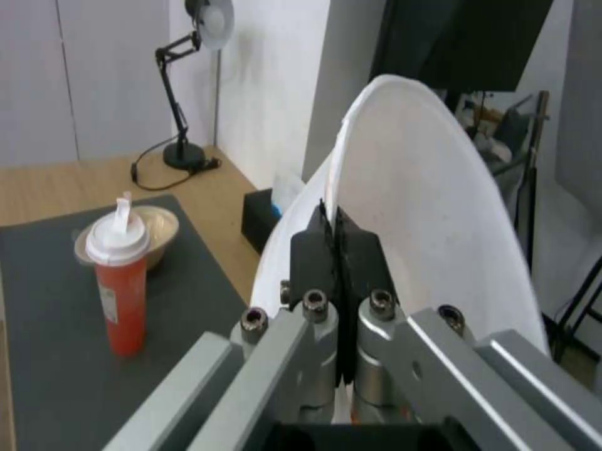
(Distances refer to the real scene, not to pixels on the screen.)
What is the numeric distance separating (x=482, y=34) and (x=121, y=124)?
1445mm

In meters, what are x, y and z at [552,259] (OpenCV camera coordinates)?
(1.927, 0.204, 2.312)

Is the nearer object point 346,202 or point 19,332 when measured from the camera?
point 346,202

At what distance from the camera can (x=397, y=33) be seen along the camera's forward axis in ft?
2.37

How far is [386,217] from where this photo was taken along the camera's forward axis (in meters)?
0.23

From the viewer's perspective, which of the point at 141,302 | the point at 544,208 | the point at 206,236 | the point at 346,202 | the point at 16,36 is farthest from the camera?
the point at 544,208

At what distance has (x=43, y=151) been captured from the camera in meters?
1.24

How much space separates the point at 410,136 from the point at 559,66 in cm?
253.3

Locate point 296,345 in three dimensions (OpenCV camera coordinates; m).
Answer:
(-0.001, 0.022, 0.074)

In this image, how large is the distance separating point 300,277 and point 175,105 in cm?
112.9

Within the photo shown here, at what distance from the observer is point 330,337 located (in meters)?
0.09

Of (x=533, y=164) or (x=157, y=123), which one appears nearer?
(x=157, y=123)

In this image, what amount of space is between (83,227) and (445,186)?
845 millimetres

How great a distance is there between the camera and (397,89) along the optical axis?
188 mm

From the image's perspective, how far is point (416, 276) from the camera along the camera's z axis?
0.24 meters

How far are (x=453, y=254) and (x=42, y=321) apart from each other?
0.70 metres

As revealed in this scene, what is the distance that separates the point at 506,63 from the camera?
1036 mm

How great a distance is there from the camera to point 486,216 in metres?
0.22

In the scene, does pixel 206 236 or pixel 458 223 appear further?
pixel 206 236

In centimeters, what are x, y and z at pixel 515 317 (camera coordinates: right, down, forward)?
(15.2, 5.0, 21.4)

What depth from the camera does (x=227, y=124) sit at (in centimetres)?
120.6

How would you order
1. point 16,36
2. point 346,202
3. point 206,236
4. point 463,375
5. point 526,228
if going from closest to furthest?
point 463,375 < point 346,202 < point 206,236 < point 16,36 < point 526,228

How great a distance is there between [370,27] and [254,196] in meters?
0.48
